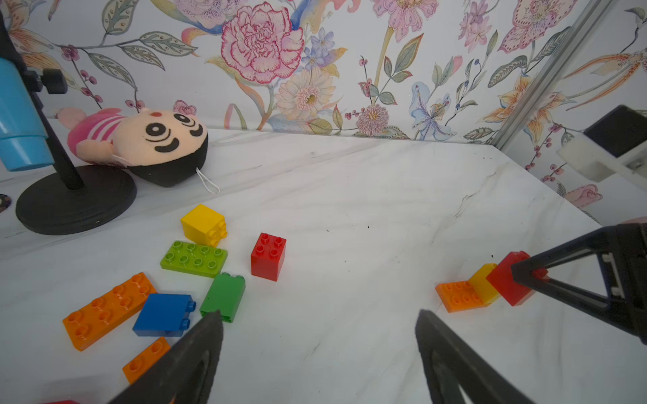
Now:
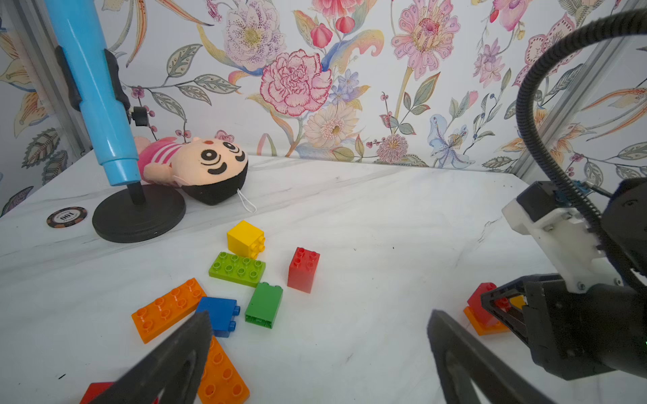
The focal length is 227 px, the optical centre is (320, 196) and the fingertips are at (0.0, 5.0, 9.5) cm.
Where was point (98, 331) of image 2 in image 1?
[22, 341]
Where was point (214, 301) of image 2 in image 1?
[164, 298]
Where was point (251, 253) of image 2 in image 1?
[209, 240]
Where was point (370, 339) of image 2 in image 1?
[340, 326]
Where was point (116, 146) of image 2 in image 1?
[8, 120]
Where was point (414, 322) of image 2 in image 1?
[386, 305]
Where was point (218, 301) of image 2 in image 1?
[169, 297]
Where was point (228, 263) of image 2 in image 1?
[183, 253]
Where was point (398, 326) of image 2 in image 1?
[369, 311]
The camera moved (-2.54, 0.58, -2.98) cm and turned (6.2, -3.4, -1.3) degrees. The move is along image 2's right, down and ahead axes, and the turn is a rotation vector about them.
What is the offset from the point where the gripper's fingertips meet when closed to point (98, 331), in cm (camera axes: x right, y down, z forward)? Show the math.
Same point in image 1: (22, 341)
Lens distortion: small
Without the rotation = (22, 341) rotated by (-6.2, 3.4, 1.3) degrees = (33, 358)
Parallax in x = 33 - 98 = -65 px
Pixels from centre = 33 - 320 = -287 px
Depth = (focal length * move right - pixels from centre * move ahead) / parallax = (227 * (-2.54) - (-287) * (-2.98)) / (-65) = (-576.58 - 855.26) / (-65) = -1431.84 / (-65) = 22.0 cm
Right of the camera: about -21.5 cm
Down from the camera: about 12.2 cm
Offset = (right, down, depth) - fingertips = (-21.5, 12.2, 22.0) - (0.0, 5.0, 9.5) = (-21.5, 7.2, 12.5) cm
Between the fingers? no
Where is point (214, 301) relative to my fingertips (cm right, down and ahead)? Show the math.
Same point in image 1: (164, 298)
Lens distortion: small
Without the rotation = (164, 298) rotated by (-6.2, 3.4, 1.3) degrees = (173, 321)
Parallax in x = 173 - 214 = -41 px
Pixels from centre = 173 - 320 = -147 px
Depth = (focal length * move right - pixels from centre * move ahead) / parallax = (227 * (-2.54) - (-147) * (-2.98)) / (-41) = (-576.58 - 438.06) / (-41) = -1014.64 / (-41) = 24.7 cm
Right of the camera: about -11.5 cm
Down from the camera: about 10.7 cm
Offset = (right, down, depth) - fingertips = (-11.5, 10.7, 24.7) - (0.0, 5.0, 9.5) = (-11.5, 5.7, 15.2) cm
Between the fingers? no
